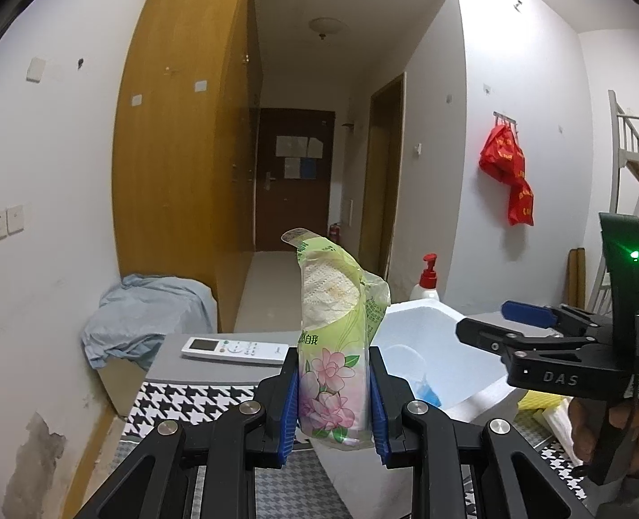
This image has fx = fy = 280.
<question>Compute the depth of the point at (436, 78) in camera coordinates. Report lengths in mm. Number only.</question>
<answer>1419</answer>
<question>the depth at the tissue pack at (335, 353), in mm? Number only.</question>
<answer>94</answer>
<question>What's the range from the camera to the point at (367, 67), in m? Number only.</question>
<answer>2.685</answer>
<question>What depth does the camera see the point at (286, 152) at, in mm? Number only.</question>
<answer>3616</answer>
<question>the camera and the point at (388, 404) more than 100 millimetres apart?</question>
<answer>No</answer>
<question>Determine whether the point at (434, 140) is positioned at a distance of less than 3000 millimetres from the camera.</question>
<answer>Yes</answer>
